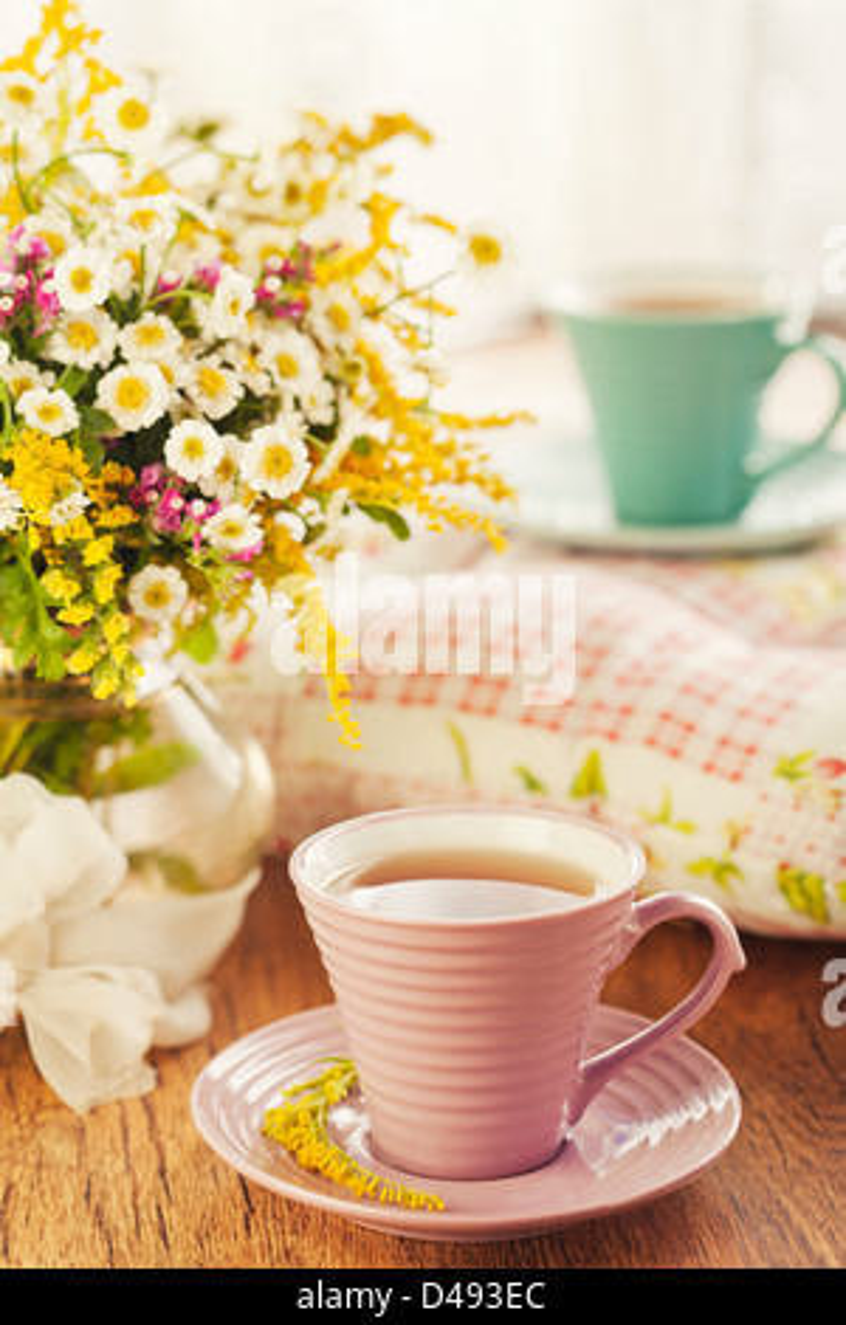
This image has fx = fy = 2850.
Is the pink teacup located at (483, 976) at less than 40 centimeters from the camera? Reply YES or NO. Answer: NO
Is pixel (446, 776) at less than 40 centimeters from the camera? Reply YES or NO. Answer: NO
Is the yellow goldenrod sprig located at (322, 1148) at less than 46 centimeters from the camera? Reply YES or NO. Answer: NO
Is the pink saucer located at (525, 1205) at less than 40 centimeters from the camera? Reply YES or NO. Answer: NO
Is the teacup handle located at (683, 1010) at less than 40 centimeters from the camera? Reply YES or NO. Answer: NO
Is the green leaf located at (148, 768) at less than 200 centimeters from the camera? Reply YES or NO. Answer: YES
